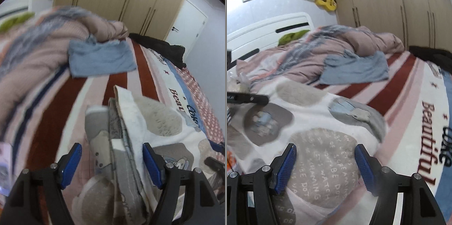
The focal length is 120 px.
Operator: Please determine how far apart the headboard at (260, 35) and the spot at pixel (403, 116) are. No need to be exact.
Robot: 146 cm
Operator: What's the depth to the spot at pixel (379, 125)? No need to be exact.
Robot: 16 cm
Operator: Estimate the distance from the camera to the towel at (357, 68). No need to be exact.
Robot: 56 cm
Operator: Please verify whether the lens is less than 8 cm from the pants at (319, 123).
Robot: no
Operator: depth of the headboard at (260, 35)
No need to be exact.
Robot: 87 cm
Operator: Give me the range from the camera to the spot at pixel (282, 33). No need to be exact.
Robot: 107 cm
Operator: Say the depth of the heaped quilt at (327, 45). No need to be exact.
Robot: 65 cm
